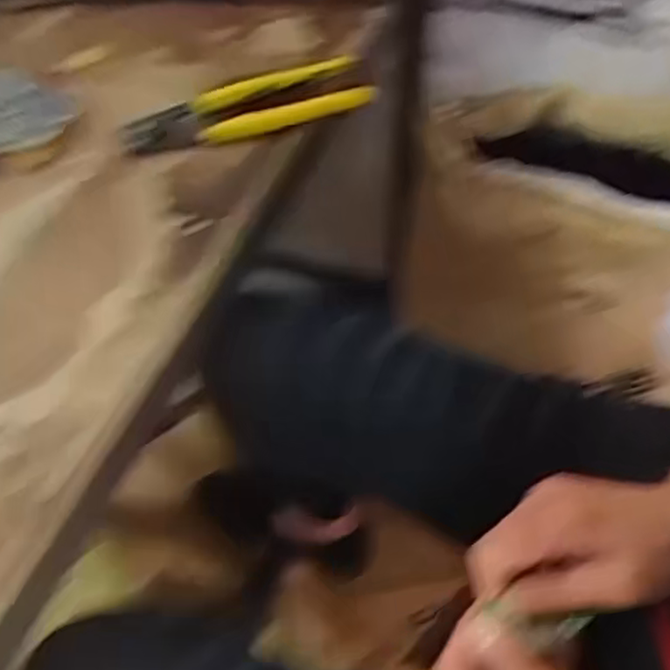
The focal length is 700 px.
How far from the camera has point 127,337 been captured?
0.37 m

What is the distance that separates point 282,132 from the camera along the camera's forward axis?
455 millimetres

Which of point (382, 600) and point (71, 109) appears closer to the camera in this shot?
point (71, 109)

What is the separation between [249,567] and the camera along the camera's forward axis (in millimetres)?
906

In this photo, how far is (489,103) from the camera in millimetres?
764

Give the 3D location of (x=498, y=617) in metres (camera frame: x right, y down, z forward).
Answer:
(0.083, 0.143, 0.357)

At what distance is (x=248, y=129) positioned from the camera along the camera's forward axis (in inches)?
17.49

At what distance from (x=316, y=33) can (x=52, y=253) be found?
0.841ft

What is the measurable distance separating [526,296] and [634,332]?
103 mm

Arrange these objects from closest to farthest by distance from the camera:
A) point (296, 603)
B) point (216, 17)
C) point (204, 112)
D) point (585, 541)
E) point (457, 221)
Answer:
1. point (585, 541)
2. point (204, 112)
3. point (216, 17)
4. point (457, 221)
5. point (296, 603)

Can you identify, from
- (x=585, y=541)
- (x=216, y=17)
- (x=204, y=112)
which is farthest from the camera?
(x=216, y=17)

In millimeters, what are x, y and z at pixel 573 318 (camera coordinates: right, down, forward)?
(217, -15, 642)

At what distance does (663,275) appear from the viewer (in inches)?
23.37

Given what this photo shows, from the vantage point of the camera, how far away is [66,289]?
399 millimetres

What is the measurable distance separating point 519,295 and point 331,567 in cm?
41.4

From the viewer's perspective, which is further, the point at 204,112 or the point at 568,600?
the point at 204,112

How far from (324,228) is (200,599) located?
0.51 m

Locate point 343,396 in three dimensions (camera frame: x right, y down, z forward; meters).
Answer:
(0.005, 0.038, 0.437)

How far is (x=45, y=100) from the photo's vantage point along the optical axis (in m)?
0.45

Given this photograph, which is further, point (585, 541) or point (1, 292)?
point (1, 292)

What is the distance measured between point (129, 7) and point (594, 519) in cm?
45.5

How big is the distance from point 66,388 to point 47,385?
10 mm

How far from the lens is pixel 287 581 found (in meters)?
0.92
